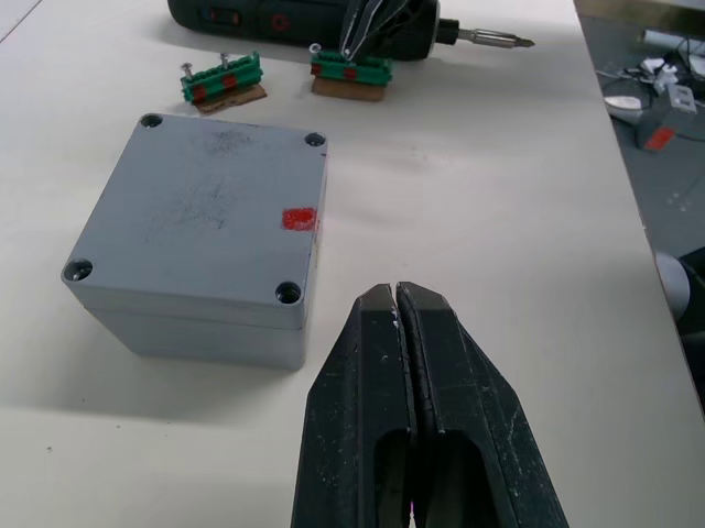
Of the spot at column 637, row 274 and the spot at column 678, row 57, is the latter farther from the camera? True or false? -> True.
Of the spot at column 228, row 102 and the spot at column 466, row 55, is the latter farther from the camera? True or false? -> True.
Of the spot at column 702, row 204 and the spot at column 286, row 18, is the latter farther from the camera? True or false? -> False.
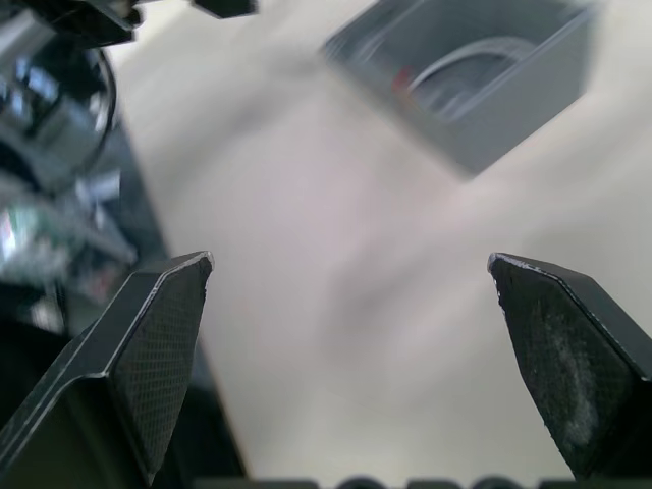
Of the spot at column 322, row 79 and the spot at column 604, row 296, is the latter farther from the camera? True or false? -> False.
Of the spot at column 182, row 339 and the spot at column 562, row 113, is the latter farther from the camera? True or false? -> True.
